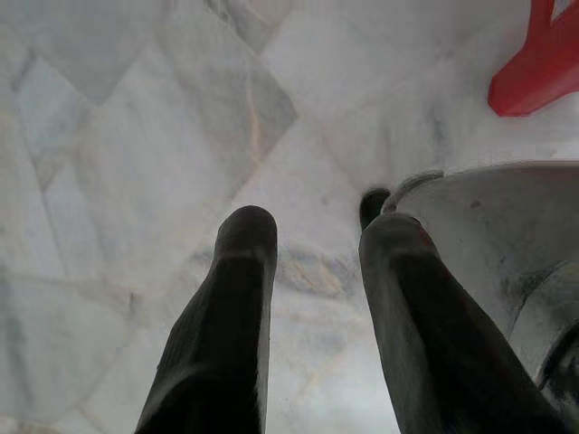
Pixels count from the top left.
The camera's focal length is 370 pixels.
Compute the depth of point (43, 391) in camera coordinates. 79.0 cm.
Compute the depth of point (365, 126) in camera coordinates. 61.4 cm.
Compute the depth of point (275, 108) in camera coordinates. 64.2 cm.
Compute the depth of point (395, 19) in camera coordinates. 59.9 cm.
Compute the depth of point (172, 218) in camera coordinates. 69.0 cm.
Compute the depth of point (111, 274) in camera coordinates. 72.4 cm.
